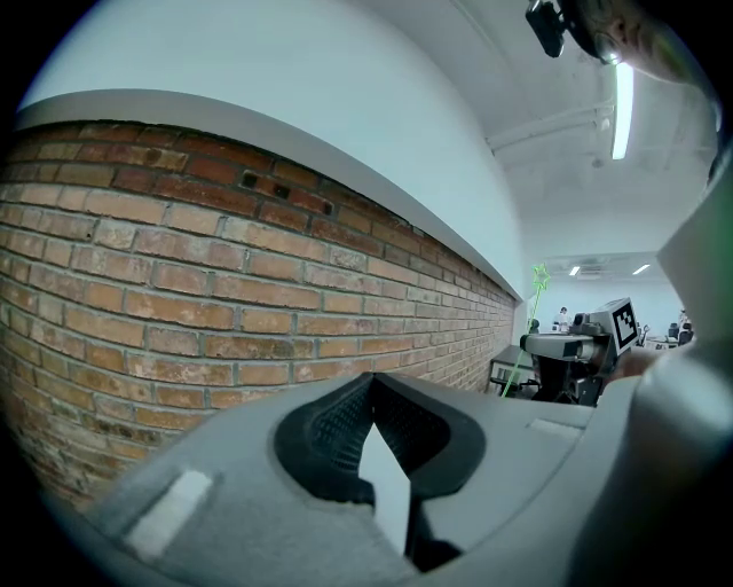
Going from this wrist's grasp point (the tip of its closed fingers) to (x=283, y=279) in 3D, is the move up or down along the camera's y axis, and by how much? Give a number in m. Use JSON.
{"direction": "up", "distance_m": 0.079}

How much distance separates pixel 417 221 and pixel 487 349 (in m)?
1.325

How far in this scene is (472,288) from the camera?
97.8 centimetres

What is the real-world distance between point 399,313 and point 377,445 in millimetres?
411

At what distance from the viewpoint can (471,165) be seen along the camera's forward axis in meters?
0.693

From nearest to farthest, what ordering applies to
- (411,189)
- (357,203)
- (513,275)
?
1. (411,189)
2. (357,203)
3. (513,275)

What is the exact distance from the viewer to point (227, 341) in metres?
0.279

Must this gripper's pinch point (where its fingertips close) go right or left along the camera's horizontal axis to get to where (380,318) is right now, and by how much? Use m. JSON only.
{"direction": "right", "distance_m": 0.031}

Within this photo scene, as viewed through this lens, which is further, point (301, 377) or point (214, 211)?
point (301, 377)

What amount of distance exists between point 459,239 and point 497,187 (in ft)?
3.148

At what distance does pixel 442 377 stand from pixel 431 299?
1.386 feet

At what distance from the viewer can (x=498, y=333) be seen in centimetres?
150.6

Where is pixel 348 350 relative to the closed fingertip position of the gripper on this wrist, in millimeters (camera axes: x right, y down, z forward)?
(-59, 107, 341)

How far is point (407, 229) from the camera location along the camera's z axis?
0.594 metres

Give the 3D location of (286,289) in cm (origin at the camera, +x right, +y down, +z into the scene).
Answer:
(-17.6, -0.3, 35.6)

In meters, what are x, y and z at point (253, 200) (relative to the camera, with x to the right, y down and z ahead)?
(-0.243, -0.193, 0.305)

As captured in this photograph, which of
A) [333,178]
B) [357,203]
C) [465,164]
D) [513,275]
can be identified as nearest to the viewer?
[333,178]

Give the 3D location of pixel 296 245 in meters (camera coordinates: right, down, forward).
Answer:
(-0.162, -0.101, 0.367)

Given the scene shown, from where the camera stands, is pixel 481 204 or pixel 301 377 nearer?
pixel 301 377

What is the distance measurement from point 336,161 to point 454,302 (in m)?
0.786

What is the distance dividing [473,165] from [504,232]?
0.577 m

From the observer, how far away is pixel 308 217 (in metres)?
0.383

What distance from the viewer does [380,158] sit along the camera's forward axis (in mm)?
334

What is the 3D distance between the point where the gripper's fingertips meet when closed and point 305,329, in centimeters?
31.3

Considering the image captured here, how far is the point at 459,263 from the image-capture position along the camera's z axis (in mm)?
860

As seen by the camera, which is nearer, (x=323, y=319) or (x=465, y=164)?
(x=323, y=319)

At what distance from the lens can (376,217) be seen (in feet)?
1.664
